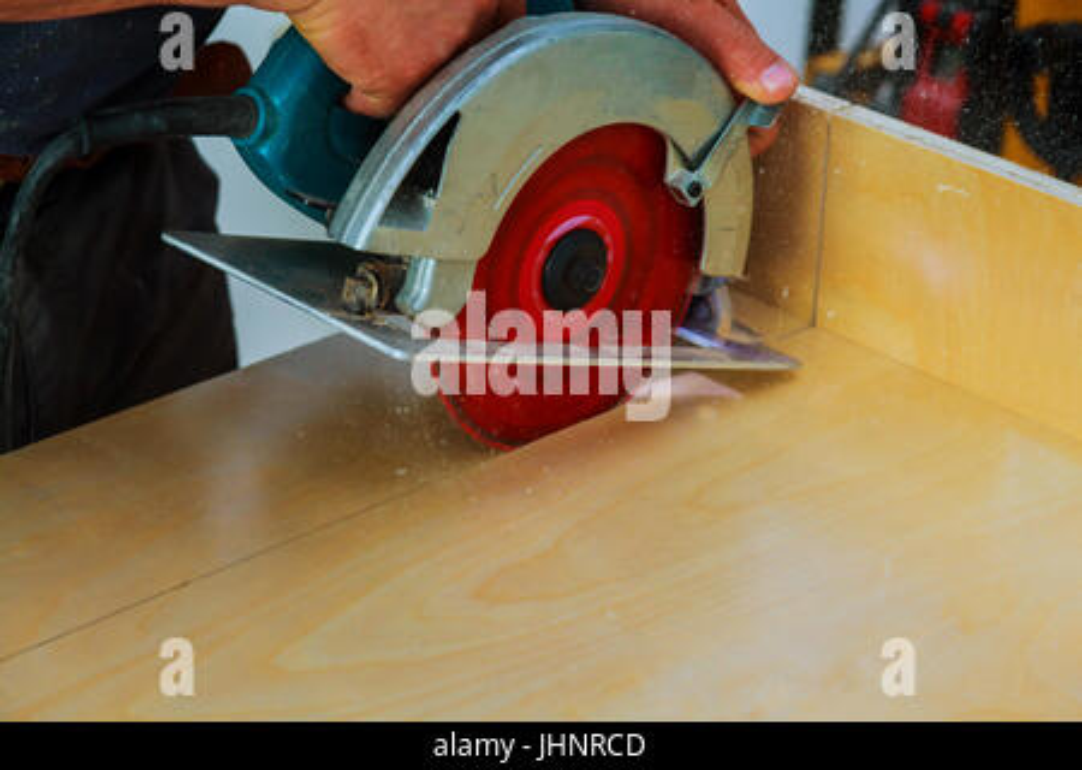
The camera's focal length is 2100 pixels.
| farther target (the spot at pixel 895,3, the spot at pixel 886,585) | The spot at pixel 895,3. |
| the red saw blade seen at 578,268 depth value | 109 centimeters. |
| the spot at pixel 955,412 depth from viewpoint | 114 centimeters. |
| camera-to-spot at pixel 133,434 distance | 111 centimeters. |
| 3D dist the red saw blade seen at 578,268 to the spot at pixel 895,3 | 25 centimeters. |
